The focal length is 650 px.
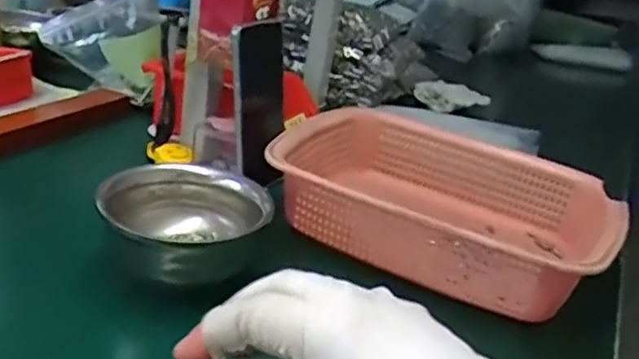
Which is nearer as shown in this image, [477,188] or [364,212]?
[364,212]

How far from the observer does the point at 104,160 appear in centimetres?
78.1

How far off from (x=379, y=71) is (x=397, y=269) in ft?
1.487

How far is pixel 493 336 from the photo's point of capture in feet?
1.743

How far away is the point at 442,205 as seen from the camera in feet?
2.252

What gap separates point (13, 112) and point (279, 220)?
36.0 cm

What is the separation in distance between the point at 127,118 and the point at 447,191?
1.275 ft

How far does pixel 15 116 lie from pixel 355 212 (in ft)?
1.430

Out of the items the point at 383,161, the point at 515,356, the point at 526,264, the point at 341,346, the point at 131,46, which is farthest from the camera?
the point at 131,46

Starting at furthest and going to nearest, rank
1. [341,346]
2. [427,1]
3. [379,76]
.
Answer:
[427,1], [379,76], [341,346]

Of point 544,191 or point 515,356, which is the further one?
point 544,191

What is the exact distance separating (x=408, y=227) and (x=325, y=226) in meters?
0.079

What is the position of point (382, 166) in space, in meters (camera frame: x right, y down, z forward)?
(0.068, -0.014, 0.704)

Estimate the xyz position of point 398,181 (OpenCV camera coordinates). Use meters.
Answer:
(0.086, 0.003, 0.701)

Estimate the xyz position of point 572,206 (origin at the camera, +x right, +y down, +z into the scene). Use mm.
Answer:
(242, 26, 621)

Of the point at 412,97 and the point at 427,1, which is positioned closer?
the point at 412,97

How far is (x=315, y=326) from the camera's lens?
235 millimetres

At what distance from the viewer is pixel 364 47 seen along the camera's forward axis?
0.904m

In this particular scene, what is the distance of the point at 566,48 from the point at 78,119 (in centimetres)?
153.1

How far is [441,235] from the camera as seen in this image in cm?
48.8

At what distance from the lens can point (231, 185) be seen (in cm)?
51.7

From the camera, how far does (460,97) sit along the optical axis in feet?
3.348

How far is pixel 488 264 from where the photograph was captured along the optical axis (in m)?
0.486
